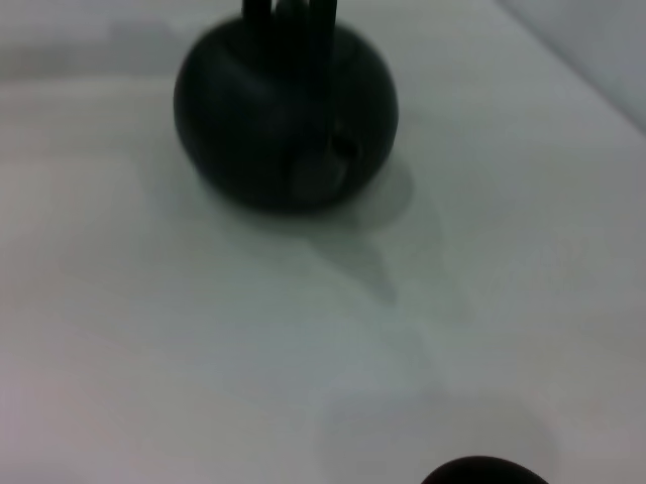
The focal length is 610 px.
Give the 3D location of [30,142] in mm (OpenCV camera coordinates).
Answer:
(-192, -65, 396)

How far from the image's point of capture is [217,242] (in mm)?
346

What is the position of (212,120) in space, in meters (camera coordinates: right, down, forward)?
(-0.061, -0.064, 0.317)

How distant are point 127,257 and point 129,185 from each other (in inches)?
2.48

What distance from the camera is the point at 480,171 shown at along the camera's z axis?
1.381ft

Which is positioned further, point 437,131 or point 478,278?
point 437,131

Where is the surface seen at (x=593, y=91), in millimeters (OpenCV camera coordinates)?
(224, -130, 525)

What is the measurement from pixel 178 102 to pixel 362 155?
10.6cm

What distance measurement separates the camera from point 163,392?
0.27m

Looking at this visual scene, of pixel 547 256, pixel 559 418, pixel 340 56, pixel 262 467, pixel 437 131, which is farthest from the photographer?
pixel 437 131

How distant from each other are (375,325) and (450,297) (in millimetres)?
48

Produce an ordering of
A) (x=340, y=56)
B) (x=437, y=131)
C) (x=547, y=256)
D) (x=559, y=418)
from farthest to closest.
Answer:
(x=437, y=131), (x=547, y=256), (x=340, y=56), (x=559, y=418)

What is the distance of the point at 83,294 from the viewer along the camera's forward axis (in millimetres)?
310

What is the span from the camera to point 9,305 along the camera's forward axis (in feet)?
0.99

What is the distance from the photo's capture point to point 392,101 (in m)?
0.35

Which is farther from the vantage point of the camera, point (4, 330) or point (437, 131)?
point (437, 131)

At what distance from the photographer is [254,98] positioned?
0.31m

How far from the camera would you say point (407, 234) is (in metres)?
0.37

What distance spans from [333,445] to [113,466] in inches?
3.53

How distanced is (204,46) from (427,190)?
0.540 feet

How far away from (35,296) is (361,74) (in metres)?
0.20

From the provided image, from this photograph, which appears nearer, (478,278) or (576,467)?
(576,467)

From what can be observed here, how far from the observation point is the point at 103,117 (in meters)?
0.42
